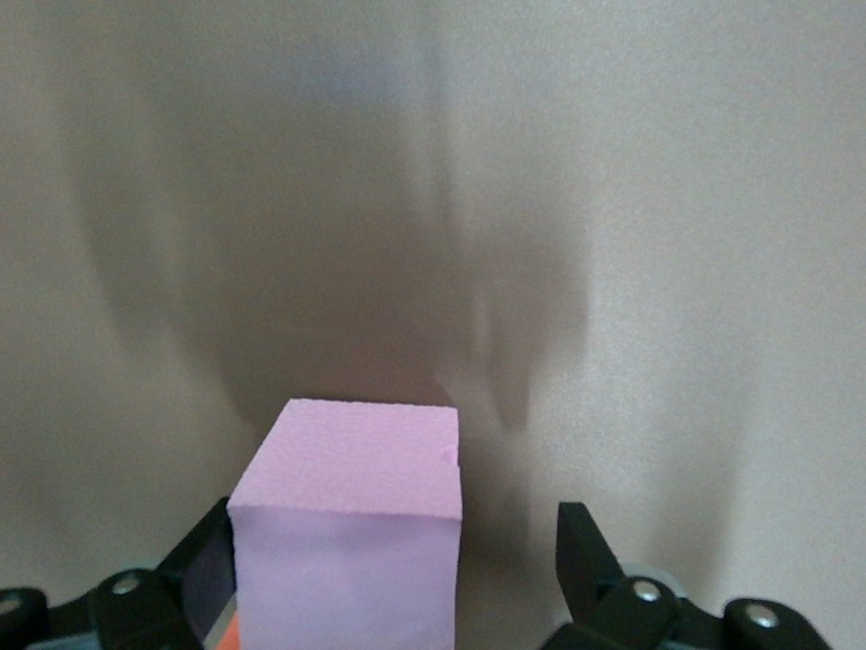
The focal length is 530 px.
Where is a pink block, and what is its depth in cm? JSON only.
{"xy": [344, 507], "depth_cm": 12.7}
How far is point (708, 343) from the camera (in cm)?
17.0
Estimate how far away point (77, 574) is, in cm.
21.4
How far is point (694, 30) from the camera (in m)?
0.143
